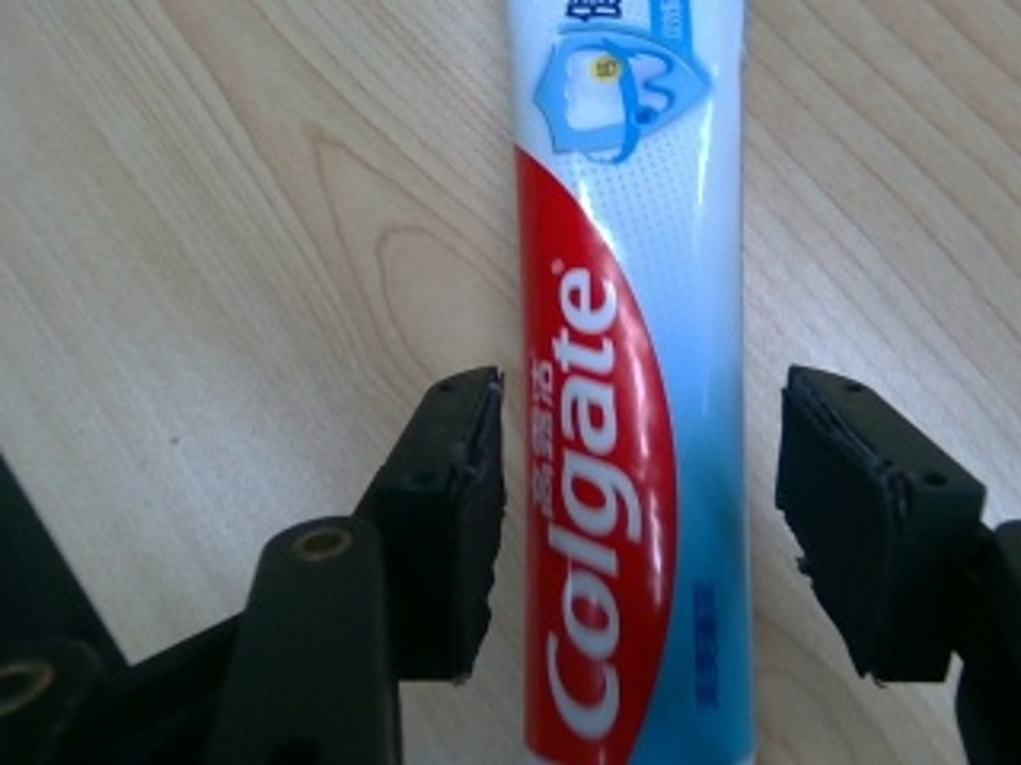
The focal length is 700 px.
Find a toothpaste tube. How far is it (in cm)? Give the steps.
Pixel: (636, 690)
Edges: (526, 382), (737, 379)
Apparent size = √((737 - 526)² + (382 - 379)²) = 211 px
Real size ≈ 3.1 cm
Distance from the camera = focal length × real size / apparent size = 700 × 3.1 / 211 = 10.3 cm
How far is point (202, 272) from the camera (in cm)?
15.7
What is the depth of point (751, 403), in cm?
14.1
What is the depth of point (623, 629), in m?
0.112
